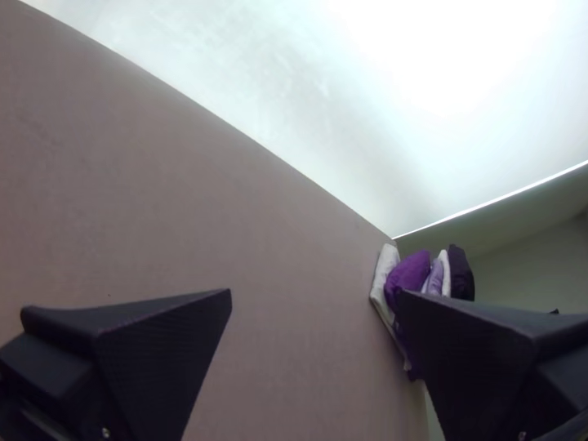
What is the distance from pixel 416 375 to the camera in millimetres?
582

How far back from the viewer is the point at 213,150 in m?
0.333

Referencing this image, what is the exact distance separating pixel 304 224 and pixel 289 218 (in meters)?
0.037

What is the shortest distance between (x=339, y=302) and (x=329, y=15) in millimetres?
473

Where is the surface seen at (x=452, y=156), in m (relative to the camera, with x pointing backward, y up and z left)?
(-0.702, 0.187, -0.452)

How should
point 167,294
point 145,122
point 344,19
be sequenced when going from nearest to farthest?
point 167,294 → point 145,122 → point 344,19

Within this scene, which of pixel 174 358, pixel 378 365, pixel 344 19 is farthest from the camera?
pixel 378 365

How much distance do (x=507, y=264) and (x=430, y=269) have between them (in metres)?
1.468

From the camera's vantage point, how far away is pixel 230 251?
0.988 feet

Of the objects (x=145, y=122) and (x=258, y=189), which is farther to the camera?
(x=258, y=189)

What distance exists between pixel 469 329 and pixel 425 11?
0.515 meters

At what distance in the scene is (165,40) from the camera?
0.343 meters

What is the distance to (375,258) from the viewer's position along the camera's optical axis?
66.2cm

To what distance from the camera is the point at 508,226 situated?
122.6cm

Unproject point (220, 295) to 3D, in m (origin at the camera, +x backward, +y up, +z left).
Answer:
(-0.097, -0.027, 0.027)

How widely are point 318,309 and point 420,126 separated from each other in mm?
491

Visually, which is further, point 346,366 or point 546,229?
point 546,229

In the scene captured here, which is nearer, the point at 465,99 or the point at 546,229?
the point at 465,99

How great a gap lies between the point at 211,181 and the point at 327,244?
25.1 centimetres

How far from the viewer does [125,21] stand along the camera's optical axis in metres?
0.288

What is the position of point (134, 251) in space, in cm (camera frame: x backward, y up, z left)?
(-20.9, -2.6, 13.4)

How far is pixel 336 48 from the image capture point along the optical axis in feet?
1.368

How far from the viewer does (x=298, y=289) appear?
14.75 inches
